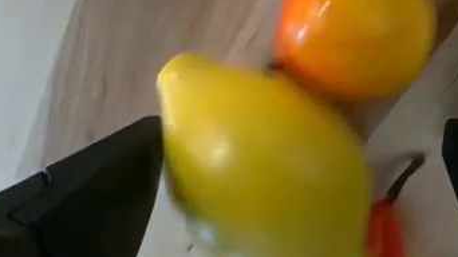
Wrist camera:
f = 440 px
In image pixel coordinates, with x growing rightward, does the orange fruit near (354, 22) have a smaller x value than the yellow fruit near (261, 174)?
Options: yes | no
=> no
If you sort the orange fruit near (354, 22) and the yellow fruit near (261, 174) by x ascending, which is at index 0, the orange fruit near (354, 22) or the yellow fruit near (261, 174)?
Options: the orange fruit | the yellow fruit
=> the yellow fruit
